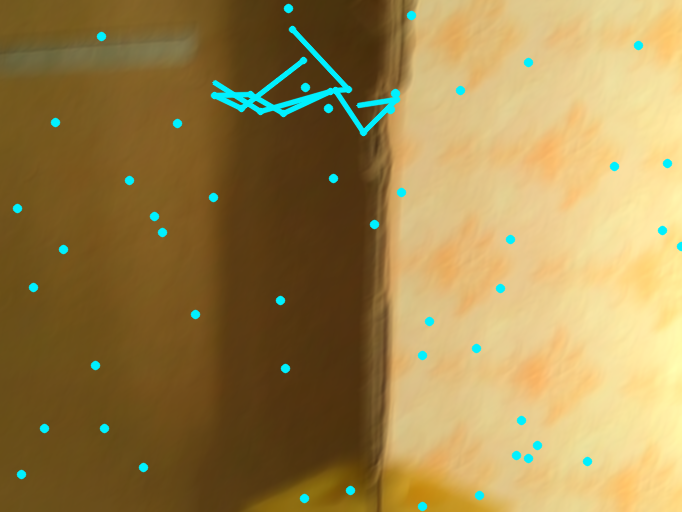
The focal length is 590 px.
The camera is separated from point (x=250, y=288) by 153 mm.
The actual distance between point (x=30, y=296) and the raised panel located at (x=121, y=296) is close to 29 mm.
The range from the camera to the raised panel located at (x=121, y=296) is 163 mm.
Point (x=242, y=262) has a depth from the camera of 153 mm.
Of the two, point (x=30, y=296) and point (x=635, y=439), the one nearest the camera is point (x=30, y=296).
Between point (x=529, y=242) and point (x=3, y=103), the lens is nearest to point (x=3, y=103).
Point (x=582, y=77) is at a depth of 348 mm.
